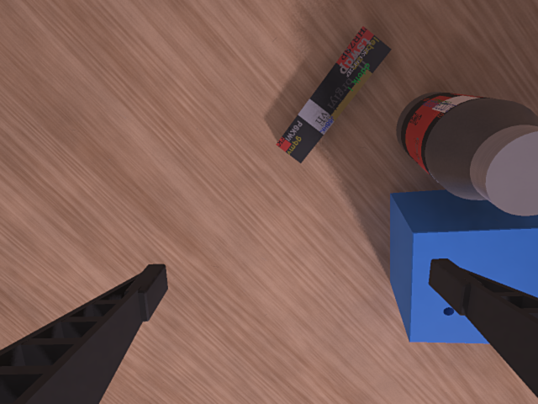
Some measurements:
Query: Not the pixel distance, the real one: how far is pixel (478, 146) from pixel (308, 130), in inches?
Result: 4.4 inches
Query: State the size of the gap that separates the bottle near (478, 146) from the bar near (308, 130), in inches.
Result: 1.3 inches
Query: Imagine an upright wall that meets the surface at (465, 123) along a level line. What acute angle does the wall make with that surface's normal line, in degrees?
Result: 68°
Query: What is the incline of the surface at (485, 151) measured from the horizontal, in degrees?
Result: 90°
